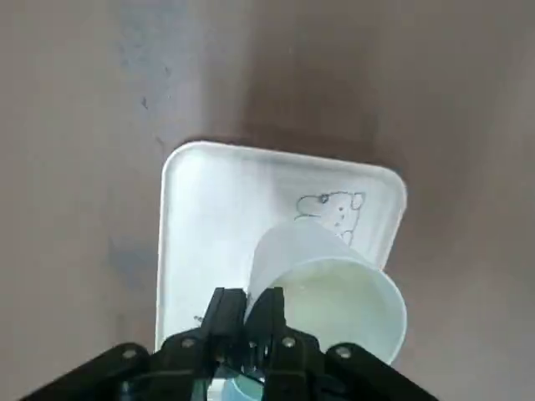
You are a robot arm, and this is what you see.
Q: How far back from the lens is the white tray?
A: roughly 295 millimetres
